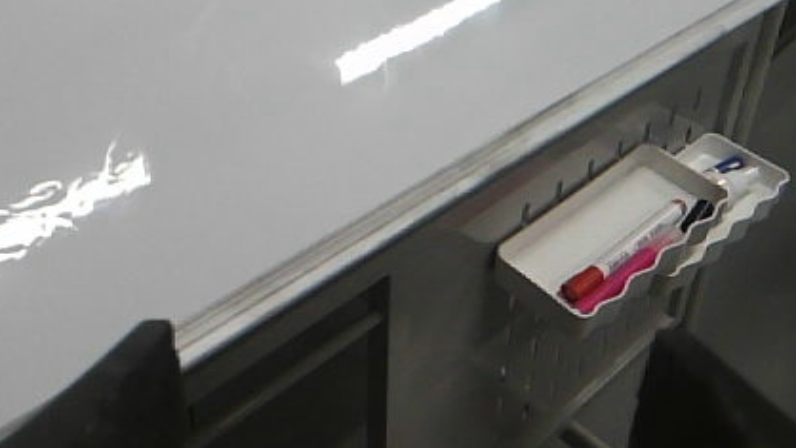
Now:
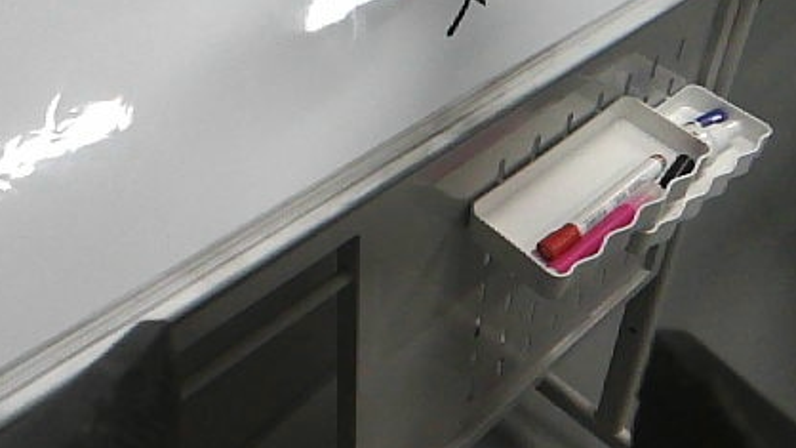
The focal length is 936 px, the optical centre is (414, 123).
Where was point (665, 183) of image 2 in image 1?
[685, 227]
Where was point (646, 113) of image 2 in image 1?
[666, 160]
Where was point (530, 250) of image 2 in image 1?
[554, 292]
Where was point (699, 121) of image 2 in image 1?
[718, 167]
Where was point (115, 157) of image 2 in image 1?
[166, 197]
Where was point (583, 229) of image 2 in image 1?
[606, 271]
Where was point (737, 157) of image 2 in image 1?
[756, 202]
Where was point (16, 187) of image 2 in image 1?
[77, 225]
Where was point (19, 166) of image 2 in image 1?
[80, 205]
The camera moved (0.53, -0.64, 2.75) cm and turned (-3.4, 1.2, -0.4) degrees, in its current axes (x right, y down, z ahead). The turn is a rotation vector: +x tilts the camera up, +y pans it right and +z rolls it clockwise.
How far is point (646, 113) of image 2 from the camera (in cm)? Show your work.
Match in image 1: (666, 160)
Lens distortion: small
With the camera's turn undone = (666, 160) rotated by (3.4, -1.2, 0.4) degrees = (645, 106)
Shift in y = 106 - 113 = -7 px, too small to triangulate
Estimated depth ≈ 76.4 cm
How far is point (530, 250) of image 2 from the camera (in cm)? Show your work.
Match in image 1: (554, 292)
Lens distortion: small
With the camera's turn undone = (554, 292) rotated by (3.4, -1.2, 0.4) degrees = (532, 236)
Shift in y = 236 - 250 = -14 px
Pixels from centre = 236 - 123 = 113 px
Depth = (focal length × move down - pixels from centre × move ahead) / shift = (936 × (-0.64) - 113 × 2.75) / (-14) = (-599.04 - 310.75) / (-14) = -909.79 / (-14) = 65.0 cm
